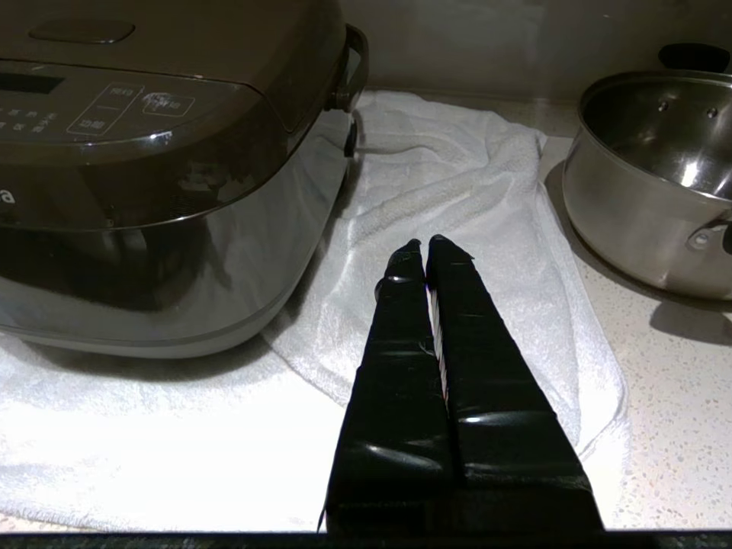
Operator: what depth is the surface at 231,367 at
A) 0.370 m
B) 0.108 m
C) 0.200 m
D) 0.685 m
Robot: A
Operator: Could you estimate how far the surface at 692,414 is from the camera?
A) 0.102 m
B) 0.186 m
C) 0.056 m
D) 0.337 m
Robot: D
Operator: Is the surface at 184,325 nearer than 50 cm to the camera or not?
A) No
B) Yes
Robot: B
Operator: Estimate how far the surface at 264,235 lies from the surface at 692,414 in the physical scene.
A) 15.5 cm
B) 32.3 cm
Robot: B
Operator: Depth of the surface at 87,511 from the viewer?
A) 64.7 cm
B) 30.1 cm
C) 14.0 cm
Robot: B
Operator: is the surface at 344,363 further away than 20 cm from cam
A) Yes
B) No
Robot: A
